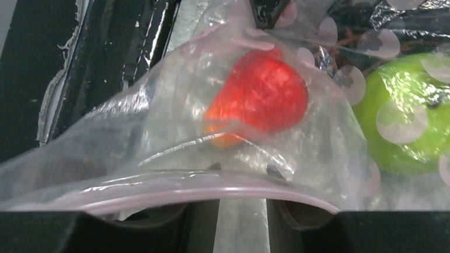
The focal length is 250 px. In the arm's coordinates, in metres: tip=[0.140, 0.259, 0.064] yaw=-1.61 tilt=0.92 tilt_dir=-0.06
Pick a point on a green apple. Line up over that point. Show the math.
Green apple: pixel (419, 114)
Where the gripper would land: (243, 167)
Offset right in the image ~ 0.106 m
Offset up in the image ~ 0.033 m
Image right, in the arm's axes = (cos(yaw), sin(yaw)) = (cos(-1.61), sin(-1.61)) = (-0.039, -0.999)
Image up, in the arm's axes = (-sin(yaw), cos(yaw)) = (0.999, -0.039)
Move = offset right * image right + offset up * image up = 0.106 * (-0.039, -0.999) + 0.033 * (0.999, -0.039) = (0.029, -0.107) m
Goal = tip + move = (0.140, 0.259) + (0.029, -0.107) = (0.169, 0.152) m
Length of the move = sqrt(0.029**2 + (-0.107)**2) = 0.111 m
Already lined up (within 0.02 m)? 0.111 >= 0.02, so no
